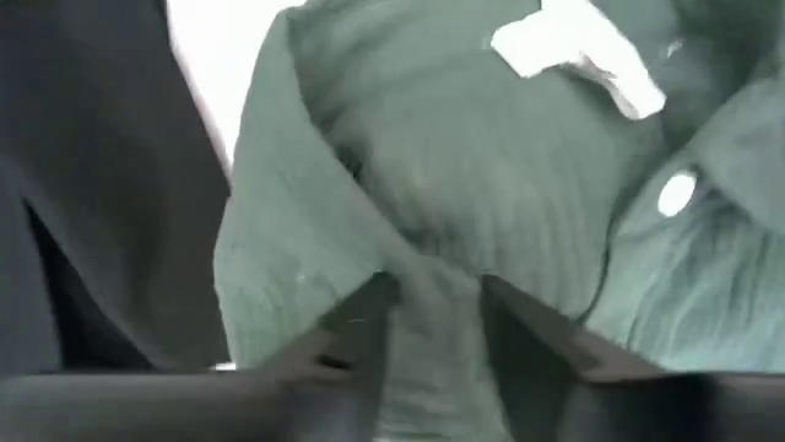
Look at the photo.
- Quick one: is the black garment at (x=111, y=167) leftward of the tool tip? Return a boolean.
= True
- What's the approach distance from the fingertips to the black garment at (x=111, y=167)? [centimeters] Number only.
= 9.4
